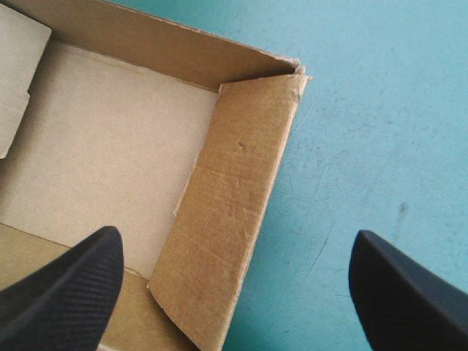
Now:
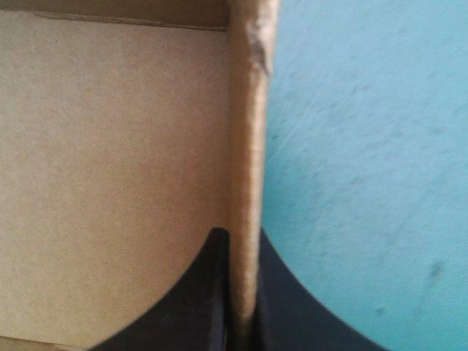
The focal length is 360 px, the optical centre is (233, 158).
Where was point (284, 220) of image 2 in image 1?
[301, 175]
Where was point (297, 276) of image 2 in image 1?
[311, 210]
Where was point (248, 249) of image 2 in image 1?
moved
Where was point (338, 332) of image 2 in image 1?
on the gripper
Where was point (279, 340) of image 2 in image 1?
on the gripper
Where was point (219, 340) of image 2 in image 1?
on the gripper
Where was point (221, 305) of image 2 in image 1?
on the gripper
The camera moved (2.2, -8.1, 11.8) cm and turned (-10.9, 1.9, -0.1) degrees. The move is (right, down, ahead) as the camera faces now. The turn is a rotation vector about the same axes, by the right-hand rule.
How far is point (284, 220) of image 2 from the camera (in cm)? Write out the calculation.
Same point in image 1: (301, 175)
Lens distortion: small
Corrected for the turn = (301, 175) rotated by (10.9, -1.9, 0.1) degrees = (289, 106)
Shift in y = 106 − 220 = -114 px
Pixels from centre = 106 − 158 = -52 px
Depth = (focal length × move down − pixels from centre × move ahead) / shift = (360 × (-8.1) − (-52) × 11.8) / (-114) = (-2916 − (-613.6)) / (-114) = -2302.4 / (-114) = 20.2 cm
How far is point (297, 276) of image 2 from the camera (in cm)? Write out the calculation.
Same point in image 1: (311, 210)
Lens distortion: small
Corrected for the turn = (311, 210) rotated by (10.9, -1.9, 0.1) degrees = (298, 141)
Shift in y = 141 − 276 = -135 px
Pixels from centre = 141 − 158 = -17 px
Depth = (focal length × move down − pixels from centre × move ahead) / shift = (360 × (-8.1) − (-17) × 11.8) / (-135) = (-2916 − (-200.6)) / (-135) = -2715.4 / (-135) = 20.1 cm
